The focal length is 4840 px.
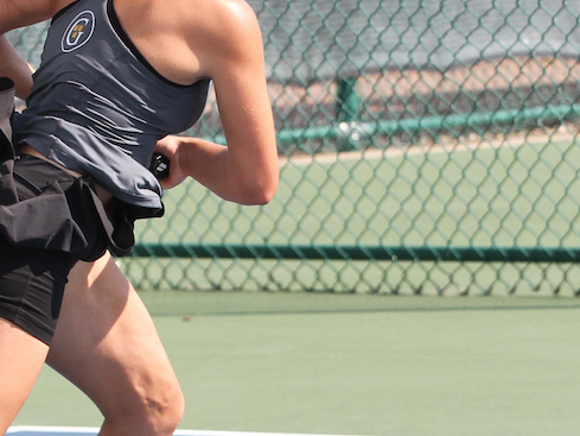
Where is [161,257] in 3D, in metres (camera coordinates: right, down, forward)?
(-0.54, 0.17, 20.60)

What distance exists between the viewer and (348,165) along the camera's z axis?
26.1 metres

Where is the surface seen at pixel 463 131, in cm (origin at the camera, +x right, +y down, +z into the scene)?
(97, -48, 2704)

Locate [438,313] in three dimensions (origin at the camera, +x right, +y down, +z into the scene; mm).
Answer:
(574, 367, 18769)

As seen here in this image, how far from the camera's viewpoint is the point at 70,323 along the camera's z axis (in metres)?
9.09

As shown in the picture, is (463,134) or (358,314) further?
(463,134)

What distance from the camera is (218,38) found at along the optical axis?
28.2 feet

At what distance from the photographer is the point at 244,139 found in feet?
28.3

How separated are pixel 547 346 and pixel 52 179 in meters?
8.41

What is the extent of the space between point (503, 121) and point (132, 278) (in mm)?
6579

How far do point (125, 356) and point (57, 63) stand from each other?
585mm

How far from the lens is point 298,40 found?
2364 centimetres

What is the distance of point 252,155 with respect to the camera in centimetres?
863

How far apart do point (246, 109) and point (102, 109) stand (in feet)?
1.20

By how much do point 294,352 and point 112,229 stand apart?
8232 millimetres

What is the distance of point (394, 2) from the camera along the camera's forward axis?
2359 cm

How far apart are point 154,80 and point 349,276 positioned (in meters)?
12.1

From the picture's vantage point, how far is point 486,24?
24321 mm

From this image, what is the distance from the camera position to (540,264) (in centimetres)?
1984
